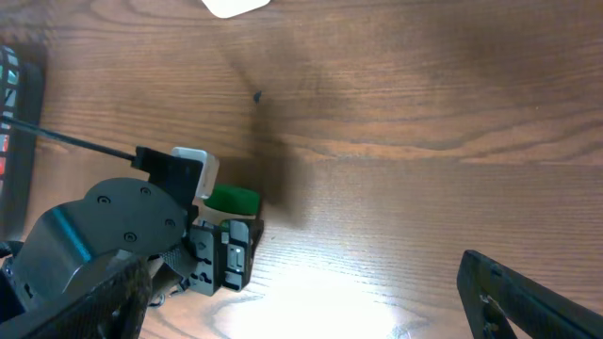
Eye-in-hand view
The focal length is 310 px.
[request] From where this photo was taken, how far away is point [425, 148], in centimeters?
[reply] Looks like 35.4 cm.
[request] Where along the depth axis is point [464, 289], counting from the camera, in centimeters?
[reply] Roughly 9.0 cm from the viewpoint.
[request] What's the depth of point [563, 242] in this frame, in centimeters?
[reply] That's 31.1 cm.
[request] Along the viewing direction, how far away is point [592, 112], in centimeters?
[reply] It's 31.2 cm away.
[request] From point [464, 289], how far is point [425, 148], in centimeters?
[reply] Somewhere around 28.7 cm.
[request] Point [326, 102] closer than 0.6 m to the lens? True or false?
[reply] true
